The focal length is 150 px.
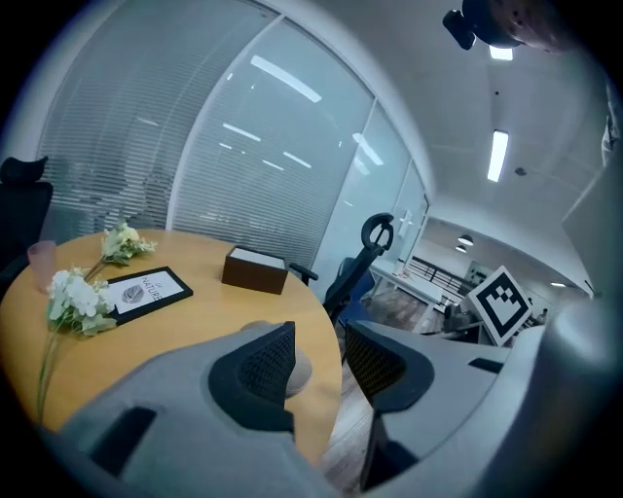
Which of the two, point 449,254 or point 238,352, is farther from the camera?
point 449,254

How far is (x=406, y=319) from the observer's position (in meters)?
2.096

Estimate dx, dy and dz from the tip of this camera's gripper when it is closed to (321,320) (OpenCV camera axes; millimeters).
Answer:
(12, 170, 321)

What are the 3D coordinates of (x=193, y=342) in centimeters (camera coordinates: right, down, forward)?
(-23.1, 17.8, 20.3)

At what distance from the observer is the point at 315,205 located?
3.657ft

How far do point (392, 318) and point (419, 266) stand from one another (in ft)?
7.445

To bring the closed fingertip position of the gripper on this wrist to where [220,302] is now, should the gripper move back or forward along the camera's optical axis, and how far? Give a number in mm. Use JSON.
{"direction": "forward", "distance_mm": 227}

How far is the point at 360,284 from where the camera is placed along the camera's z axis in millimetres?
1219

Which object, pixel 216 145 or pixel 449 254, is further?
pixel 449 254

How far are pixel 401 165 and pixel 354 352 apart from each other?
2250mm

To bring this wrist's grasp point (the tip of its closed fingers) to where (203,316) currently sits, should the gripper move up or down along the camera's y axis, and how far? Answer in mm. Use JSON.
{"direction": "down", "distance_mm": 101}

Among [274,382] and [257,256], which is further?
[257,256]

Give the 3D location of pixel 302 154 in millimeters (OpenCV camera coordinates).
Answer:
(-87, -638, 884)

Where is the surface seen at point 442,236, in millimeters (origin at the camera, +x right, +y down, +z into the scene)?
(3532, -342, 3338)

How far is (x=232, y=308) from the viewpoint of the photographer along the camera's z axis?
337mm

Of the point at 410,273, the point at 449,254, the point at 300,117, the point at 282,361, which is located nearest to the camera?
the point at 282,361

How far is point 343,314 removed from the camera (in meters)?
1.030

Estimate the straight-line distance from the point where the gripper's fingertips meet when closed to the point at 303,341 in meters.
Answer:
0.279

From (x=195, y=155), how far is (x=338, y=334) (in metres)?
1.789

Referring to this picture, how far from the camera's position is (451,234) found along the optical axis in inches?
124.05

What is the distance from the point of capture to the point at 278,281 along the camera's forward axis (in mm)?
470

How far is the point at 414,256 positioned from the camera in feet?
12.720

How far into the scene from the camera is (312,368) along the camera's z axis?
26.0 centimetres

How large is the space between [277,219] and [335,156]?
2.196ft

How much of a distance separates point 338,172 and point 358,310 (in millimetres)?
1156

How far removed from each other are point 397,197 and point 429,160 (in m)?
1.399

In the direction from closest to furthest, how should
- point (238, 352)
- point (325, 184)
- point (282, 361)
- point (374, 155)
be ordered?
point (238, 352) → point (282, 361) → point (325, 184) → point (374, 155)
